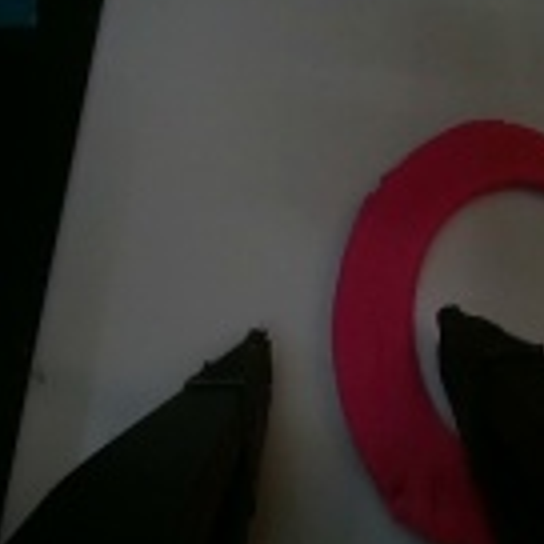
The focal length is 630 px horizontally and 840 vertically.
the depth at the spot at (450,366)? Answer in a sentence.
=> The camera is 13.6 cm from the spot at (450,366).
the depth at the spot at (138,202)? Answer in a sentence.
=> The camera is 16.0 cm from the spot at (138,202).
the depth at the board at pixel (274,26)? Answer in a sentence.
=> The camera is 16.8 cm from the board at pixel (274,26).
